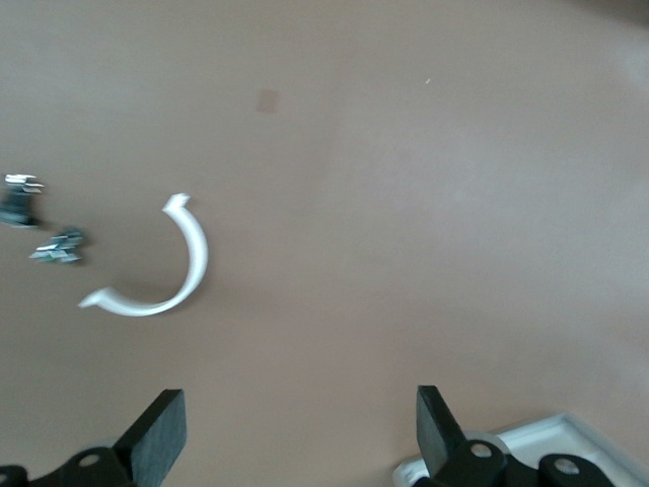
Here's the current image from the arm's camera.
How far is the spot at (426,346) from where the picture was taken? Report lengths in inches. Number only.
22.8

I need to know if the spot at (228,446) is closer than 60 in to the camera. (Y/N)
Y

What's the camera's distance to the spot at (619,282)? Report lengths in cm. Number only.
58.3

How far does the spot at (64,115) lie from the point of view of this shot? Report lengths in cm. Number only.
49.9

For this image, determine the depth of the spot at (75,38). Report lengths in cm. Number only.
48.6

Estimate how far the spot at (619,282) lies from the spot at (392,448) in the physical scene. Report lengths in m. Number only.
0.423

